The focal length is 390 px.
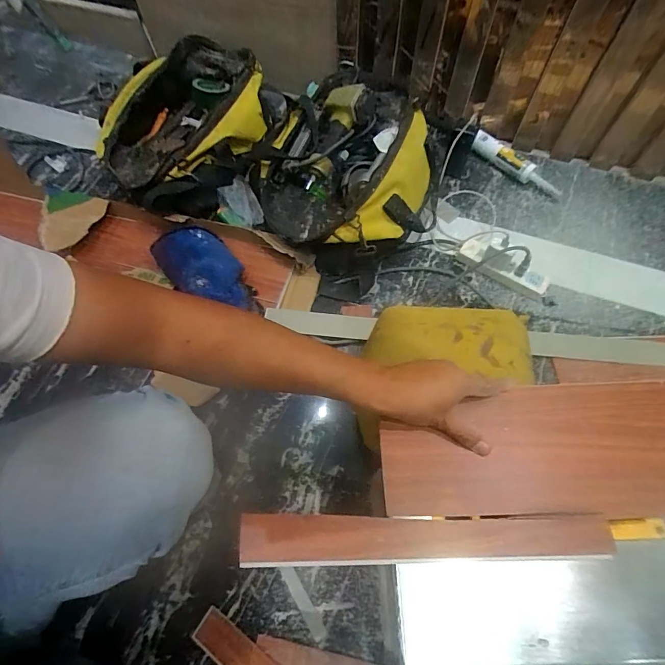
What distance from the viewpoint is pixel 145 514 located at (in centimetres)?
29.4

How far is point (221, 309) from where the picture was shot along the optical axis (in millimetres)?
390

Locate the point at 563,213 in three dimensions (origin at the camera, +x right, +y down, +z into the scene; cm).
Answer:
(54.3, -27.9, 92.6)

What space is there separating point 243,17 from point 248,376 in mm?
1024

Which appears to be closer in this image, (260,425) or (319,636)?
(319,636)

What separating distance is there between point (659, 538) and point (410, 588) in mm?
260

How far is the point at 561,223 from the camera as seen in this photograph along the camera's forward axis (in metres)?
0.917

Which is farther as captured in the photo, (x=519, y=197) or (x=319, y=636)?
(x=519, y=197)

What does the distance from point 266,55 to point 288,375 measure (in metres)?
1.021

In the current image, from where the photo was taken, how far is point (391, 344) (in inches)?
21.52

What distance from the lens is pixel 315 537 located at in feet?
1.320

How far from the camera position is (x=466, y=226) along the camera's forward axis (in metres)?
0.920

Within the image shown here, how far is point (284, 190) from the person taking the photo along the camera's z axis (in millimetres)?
840

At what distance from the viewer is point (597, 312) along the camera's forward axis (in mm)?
812

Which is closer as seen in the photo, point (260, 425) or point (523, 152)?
point (260, 425)

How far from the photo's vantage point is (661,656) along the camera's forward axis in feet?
1.183

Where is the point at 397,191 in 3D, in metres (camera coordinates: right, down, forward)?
(0.130, -0.282, 0.788)

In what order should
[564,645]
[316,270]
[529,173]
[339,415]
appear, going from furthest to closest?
1. [529,173]
2. [316,270]
3. [339,415]
4. [564,645]

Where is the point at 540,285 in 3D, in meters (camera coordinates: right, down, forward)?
(0.434, -0.098, 0.823)

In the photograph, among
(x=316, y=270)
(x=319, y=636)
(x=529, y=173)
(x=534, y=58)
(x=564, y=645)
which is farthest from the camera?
(x=534, y=58)

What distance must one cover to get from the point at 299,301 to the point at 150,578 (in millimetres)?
547

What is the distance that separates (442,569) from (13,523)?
0.373m

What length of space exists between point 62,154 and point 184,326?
945mm
